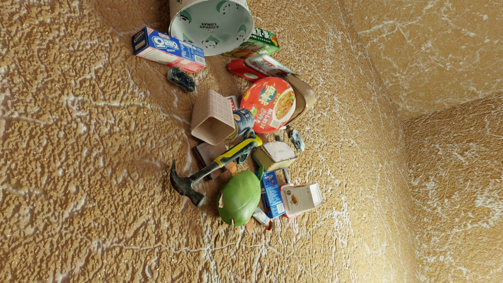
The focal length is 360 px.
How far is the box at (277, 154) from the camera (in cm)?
120.2
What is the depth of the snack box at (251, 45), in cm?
123.5
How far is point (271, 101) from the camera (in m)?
1.157
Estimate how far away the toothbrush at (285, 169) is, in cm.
131.8
